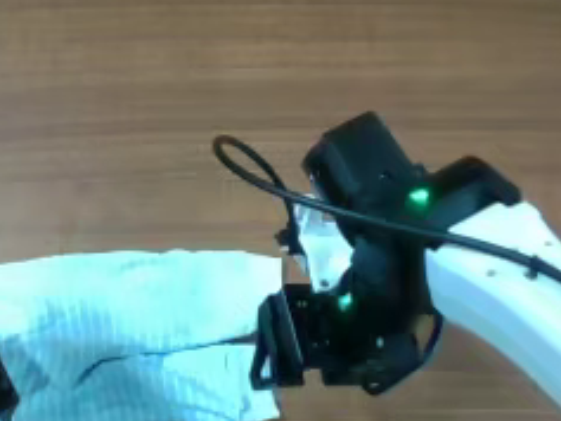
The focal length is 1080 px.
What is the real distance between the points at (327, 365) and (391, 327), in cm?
5.3
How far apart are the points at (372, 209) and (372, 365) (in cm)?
16.5
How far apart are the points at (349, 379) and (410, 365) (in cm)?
4.6
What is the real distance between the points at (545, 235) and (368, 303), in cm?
17.6
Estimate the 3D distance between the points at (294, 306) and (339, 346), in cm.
4.2
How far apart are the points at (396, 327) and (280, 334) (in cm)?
8.6
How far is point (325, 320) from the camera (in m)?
0.745
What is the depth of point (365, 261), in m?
0.630
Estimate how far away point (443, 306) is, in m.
0.598
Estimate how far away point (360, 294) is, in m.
0.708
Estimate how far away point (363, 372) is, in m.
0.758
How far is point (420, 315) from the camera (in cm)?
70.0
